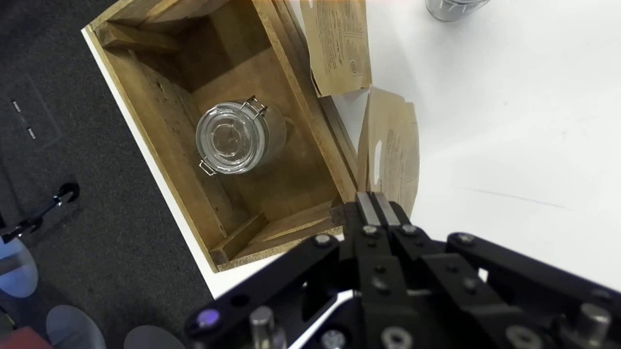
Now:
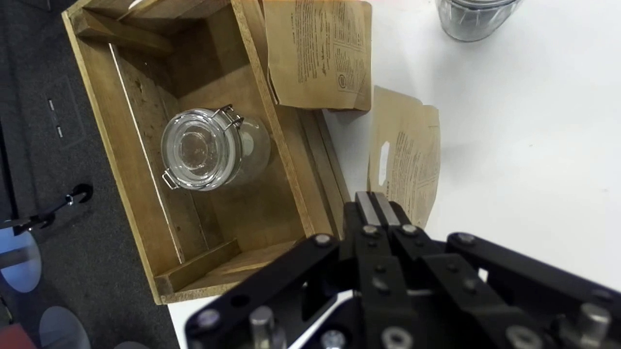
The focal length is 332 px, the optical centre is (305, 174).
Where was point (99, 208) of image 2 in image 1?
[89, 204]
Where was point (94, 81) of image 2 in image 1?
[127, 88]
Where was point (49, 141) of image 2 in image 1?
[21, 144]
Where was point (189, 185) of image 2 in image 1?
[227, 170]
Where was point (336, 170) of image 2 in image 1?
[348, 141]
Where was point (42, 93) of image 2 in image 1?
[4, 95]
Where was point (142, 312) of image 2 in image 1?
[150, 297]
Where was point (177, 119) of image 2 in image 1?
[208, 114]
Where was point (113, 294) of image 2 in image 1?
[118, 285]
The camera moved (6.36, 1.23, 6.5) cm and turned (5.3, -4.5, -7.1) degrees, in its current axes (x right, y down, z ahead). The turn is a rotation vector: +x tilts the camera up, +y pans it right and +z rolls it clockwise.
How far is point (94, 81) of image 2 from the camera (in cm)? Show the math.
Match in image 1: (127, 88)
Lens distortion: small
Without the rotation = (127, 88) rotated by (-5.3, 4.5, 7.1) degrees = (172, 104)
Disparity in x = 172 - 94 = 78 px
Pixels from centre = 172 - 305 = -133 px
Depth = (focal length * move right - pixels from centre * move ahead) / disparity = (332 * 6.36 - (-133) * 6.5) / 78 = (2111.52 - (-864.5)) / 78 = 2976.02 / 78 = 38.2 cm
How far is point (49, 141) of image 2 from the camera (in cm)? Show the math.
Match in image 1: (21, 144)
Lens distortion: small
Without the rotation = (21, 144) rotated by (-5.3, 4.5, 7.1) degrees = (69, 145)
Disparity in x = 69 - 49 = 20 px
Pixels from centre = 69 - 305 = -236 px
Depth = (focal length * move right - pixels from centre * move ahead) / disparity = (332 * 6.36 - (-236) * 6.5) / 20 = (2111.52 - (-1534)) / 20 = 3645.52 / 20 = 182.3 cm
